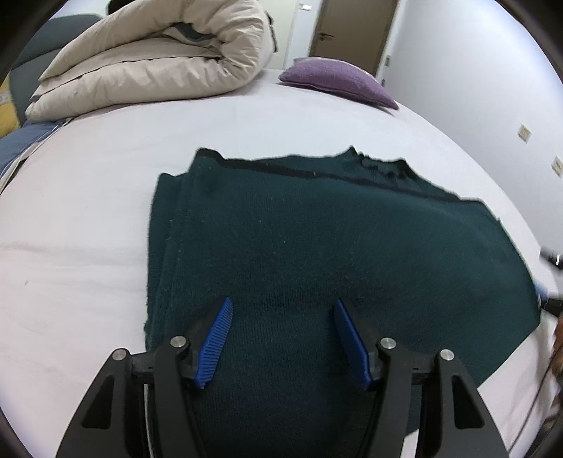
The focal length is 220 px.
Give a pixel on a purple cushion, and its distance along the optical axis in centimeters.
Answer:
(337, 80), 52.3 centimeters

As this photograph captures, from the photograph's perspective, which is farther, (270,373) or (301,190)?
(301,190)

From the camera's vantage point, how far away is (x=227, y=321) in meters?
0.098

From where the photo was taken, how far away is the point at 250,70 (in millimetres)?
340

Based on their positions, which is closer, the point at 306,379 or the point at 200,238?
the point at 306,379

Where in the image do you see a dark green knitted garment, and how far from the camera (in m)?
[317, 253], 0.132 m

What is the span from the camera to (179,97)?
0.355 m

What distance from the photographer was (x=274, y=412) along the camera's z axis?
3.06 inches

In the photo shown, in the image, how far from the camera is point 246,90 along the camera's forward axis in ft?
1.448

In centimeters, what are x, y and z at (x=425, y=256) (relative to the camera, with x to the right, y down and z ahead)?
(11.3, 1.1, 14.2)

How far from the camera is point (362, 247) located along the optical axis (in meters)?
0.139

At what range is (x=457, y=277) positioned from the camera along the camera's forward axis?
0.132 meters

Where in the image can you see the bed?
(89, 228)

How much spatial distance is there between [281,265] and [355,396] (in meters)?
0.084

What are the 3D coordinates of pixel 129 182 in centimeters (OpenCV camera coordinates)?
(-15.5, -6.2, 17.5)

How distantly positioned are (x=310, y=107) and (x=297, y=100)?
0.190 feet

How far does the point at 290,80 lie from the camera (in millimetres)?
550

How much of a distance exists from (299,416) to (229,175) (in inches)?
6.93

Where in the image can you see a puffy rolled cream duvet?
(158,60)

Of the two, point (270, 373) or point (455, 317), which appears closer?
point (270, 373)

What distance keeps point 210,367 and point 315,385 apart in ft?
0.166
